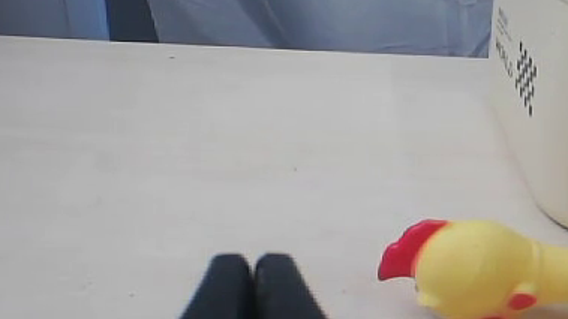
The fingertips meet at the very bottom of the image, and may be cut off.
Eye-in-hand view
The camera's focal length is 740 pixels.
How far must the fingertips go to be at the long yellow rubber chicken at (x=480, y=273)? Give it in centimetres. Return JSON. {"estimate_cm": 25.9}
